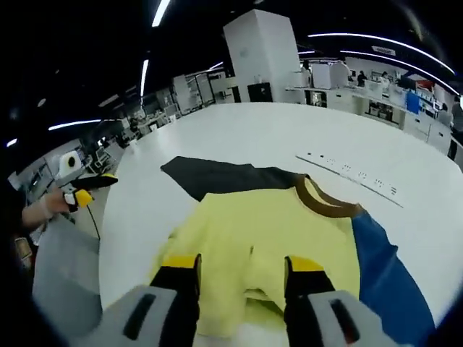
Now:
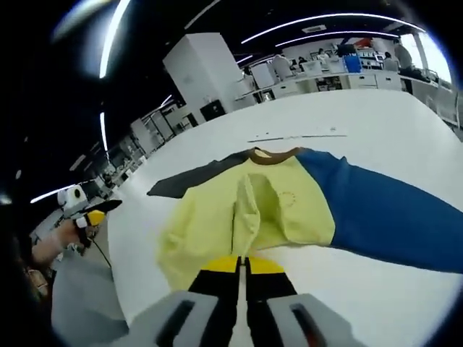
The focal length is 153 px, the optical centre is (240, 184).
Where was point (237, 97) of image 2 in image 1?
[288, 87]
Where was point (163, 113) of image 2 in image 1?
[209, 77]
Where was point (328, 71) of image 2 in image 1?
[387, 98]
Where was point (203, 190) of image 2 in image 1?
[227, 206]
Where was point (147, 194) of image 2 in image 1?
[161, 167]
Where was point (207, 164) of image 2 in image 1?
[239, 164]
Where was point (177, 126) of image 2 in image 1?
[219, 94]
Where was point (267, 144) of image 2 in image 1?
[319, 174]
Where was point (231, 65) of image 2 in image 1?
[292, 54]
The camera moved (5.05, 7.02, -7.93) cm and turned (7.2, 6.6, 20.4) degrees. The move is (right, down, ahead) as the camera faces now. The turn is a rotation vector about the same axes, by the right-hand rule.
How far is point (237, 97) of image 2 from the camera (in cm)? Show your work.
In image 1: (288, 87)
Lens distortion: too large to triangulate
Depth ≈ 241.5 cm
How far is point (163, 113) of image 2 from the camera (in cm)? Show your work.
In image 1: (209, 77)
Lens distortion: too large to triangulate
Depth ≈ 500.9 cm
